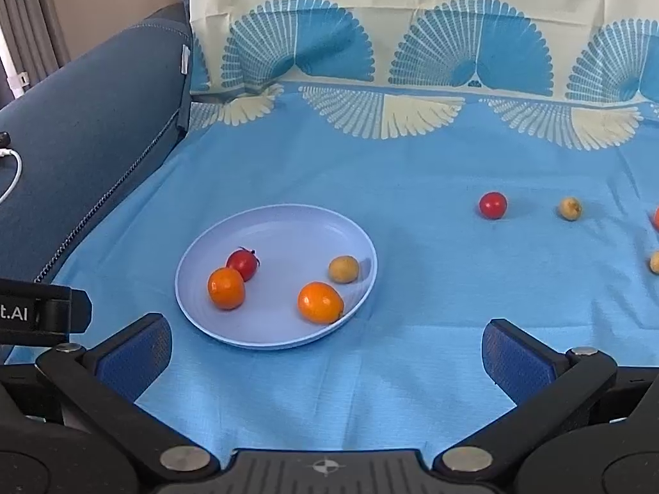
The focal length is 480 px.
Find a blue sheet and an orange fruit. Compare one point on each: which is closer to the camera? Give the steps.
Blue sheet: at (398, 377), depth ≈ 36.8 cm
Orange fruit: at (224, 282), depth ≈ 42.8 cm
Depths: 36.8 < 42.8
Closer: blue sheet
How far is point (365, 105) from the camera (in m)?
0.726
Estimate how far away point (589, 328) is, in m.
0.373
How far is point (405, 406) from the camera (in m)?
0.345
